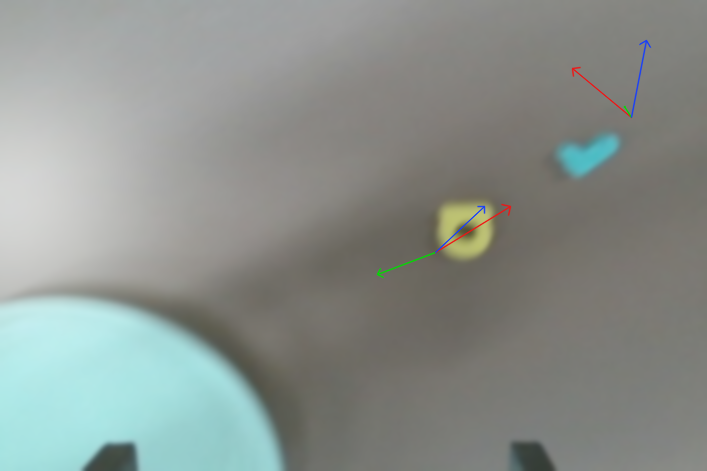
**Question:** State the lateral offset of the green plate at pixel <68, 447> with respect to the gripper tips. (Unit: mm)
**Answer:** Left by 140 mm.

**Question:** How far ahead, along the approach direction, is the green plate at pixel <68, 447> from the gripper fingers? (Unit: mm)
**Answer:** 147 mm.

